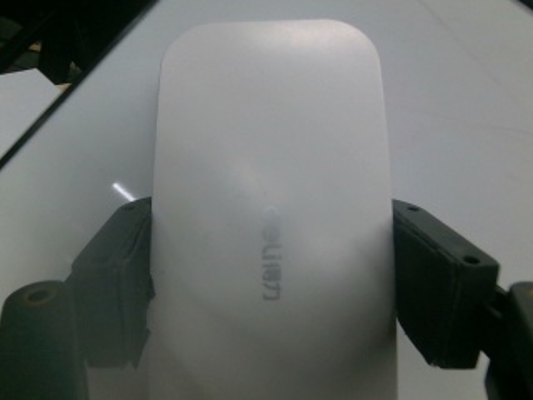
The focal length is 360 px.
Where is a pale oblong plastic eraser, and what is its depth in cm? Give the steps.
Position in the image: (270, 322)
Endpoints: (154, 209), (390, 209)
Size in pixels = 390 - 154 = 236 px
Actual size ~ 5.7 cm
Distance from the camera = focal length * actual size / size in pixels = 360 * 5.7 / 236 = 8.7 cm
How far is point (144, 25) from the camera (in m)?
0.133
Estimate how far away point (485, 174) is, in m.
0.117
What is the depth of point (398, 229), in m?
0.085
